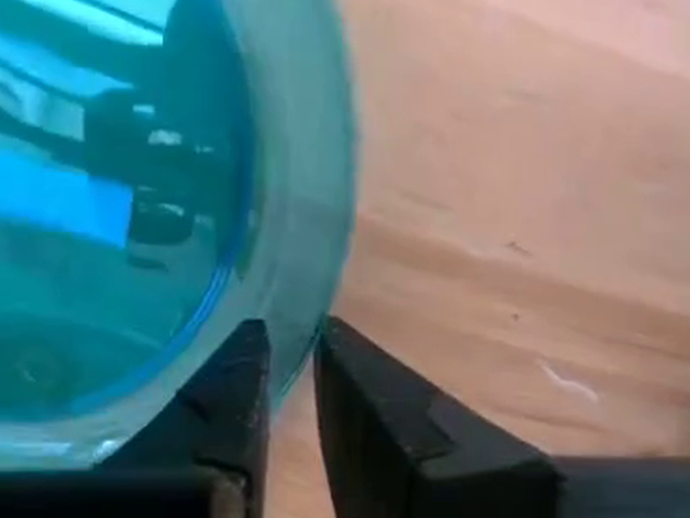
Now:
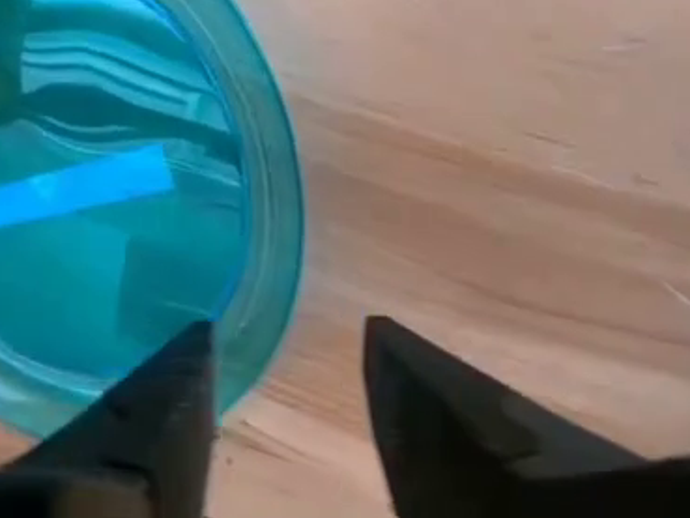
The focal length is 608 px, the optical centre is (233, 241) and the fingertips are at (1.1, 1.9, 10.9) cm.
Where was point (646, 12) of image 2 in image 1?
[536, 64]
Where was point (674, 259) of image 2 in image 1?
[545, 333]
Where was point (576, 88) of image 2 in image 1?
[457, 145]
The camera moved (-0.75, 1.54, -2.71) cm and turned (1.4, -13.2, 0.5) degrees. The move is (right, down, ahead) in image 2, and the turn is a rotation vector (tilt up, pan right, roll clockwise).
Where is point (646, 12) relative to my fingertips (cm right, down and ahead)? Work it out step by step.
Match in image 1: (536, 64)
Lens distortion: small
Without the rotation = (536, 64) rotated by (-1.4, 13.2, -0.5) degrees = (732, 49)
Disparity in x = 732 - 646 = 86 px
Pixels from centre = 732 - 233 = 499 px
Depth = (focal length * move right - pixels from centre * move ahead) / disparity = (608 * (-0.75) - 499 * (-2.71)) / 86 = (-456 - (-1352.29)) / 86 = 896.29 / 86 = 10.4 cm
Right of the camera = (x - centre x) * depth / focal length = (646 - 233) * 10.4 / 608 = 7.1 cm
Down from the camera = (y - centre y) * depth / focal length = (12 - 241) * 10.4 / 608 = -3.9 cm
From the fingertips = (right, down, depth) - fingertips = (7.1, -3.9, 10.4) - (1.1, 1.9, 10.9) = (6.0, -5.8, -0.5) cm
Is that point where the fingertips would close? no
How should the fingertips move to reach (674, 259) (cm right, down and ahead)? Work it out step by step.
Match in image 1: (545, 333)
Lens distortion: small
Without the rotation = (545, 333) rotated by (-1.4, 13.2, -0.5) degrees = (753, 361)
Disparity in y = 361 - 259 = 102 px
Pixels from centre = 361 - 241 = 120 px
Depth = (focal length * move down - pixels from centre * move ahead) / disparity = (608 * 1.54 - 120 * (-2.71)) / 102 = (936.32 - (-325.2)) / 102 = 1261.52 / 102 = 12.4 cm
Right of the camera = (x - centre x) * depth / focal length = (674 - 233) * 12.4 / 608 = 9.0 cm
Down from the camera = (y - centre y) * depth / focal length = (259 - 241) * 12.4 / 608 = 0.4 cm
From the fingertips = (right, down, depth) - fingertips = (9.0, 0.4, 12.4) - (1.1, 1.9, 10.9) = (7.9, -1.5, 1.5) cm
Is that point where the fingertips would close? no
